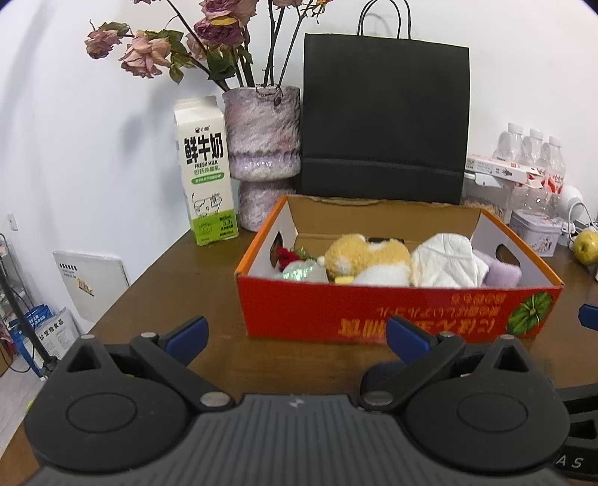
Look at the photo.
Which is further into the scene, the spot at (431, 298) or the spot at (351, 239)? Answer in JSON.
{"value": "spot at (351, 239)"}
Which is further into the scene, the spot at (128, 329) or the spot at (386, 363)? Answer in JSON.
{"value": "spot at (128, 329)"}
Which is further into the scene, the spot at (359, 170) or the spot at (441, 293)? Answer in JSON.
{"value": "spot at (359, 170)"}
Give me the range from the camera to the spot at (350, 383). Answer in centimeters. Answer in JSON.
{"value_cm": 21.0}
